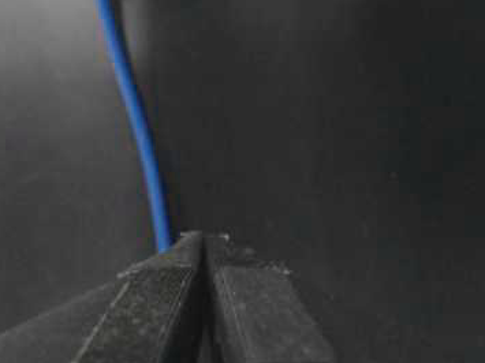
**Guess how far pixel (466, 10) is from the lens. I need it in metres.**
0.294

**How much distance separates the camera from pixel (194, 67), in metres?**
0.297

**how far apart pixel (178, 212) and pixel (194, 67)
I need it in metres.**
0.049

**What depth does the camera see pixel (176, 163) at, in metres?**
0.292

